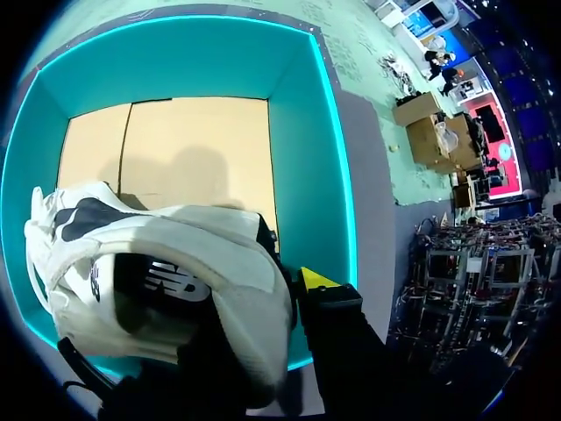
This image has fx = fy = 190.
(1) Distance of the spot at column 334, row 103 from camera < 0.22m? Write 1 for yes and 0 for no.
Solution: 1
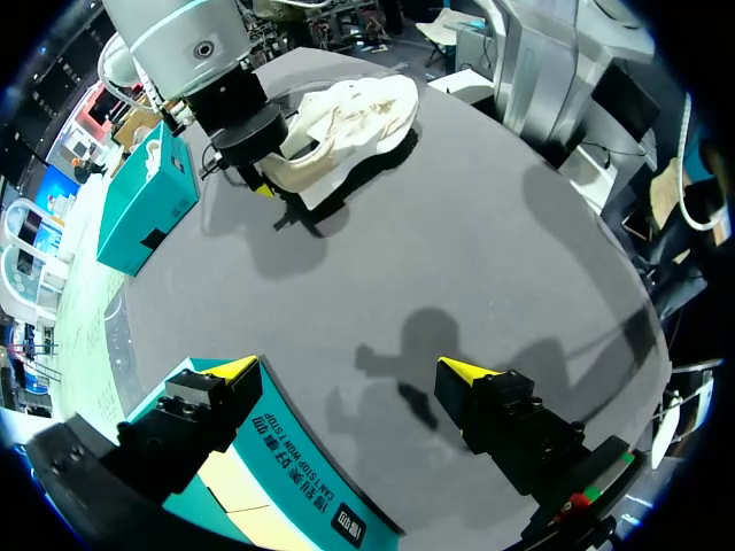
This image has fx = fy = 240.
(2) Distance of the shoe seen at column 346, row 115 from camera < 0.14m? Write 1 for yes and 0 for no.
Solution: 0
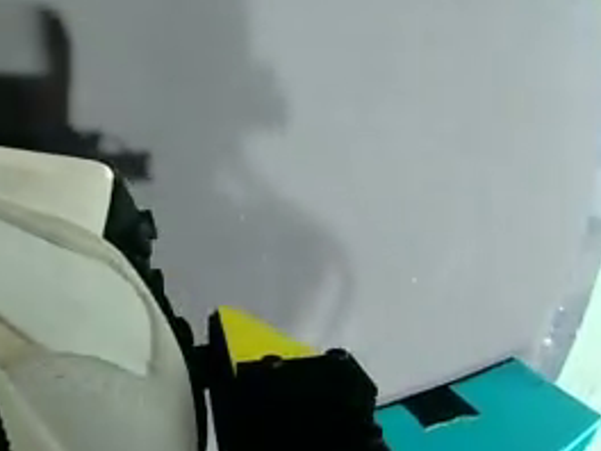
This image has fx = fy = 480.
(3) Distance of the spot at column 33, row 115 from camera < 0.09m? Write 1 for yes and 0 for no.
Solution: 0
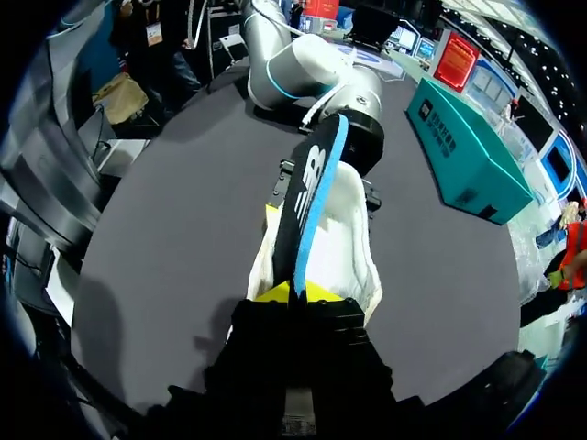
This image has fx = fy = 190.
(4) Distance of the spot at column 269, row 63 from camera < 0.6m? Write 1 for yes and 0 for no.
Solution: 1
